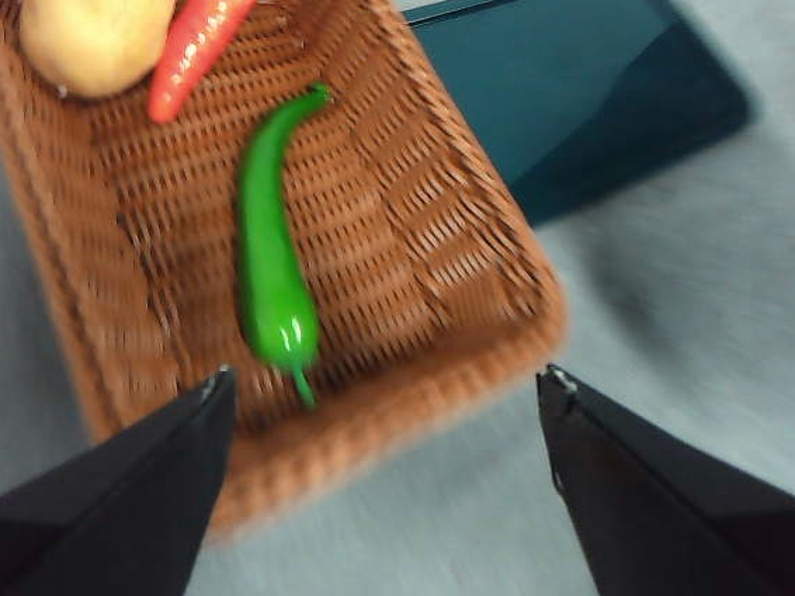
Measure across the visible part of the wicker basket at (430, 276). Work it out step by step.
Actual size ≈ 19.7 cm
Edge pixels: (35, 256), (429, 67)
Size in pixels = √((429 − 35)² + (256 − 67)²) = 437 px
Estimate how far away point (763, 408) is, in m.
0.357
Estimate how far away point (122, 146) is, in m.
0.321
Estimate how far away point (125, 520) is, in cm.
8.6
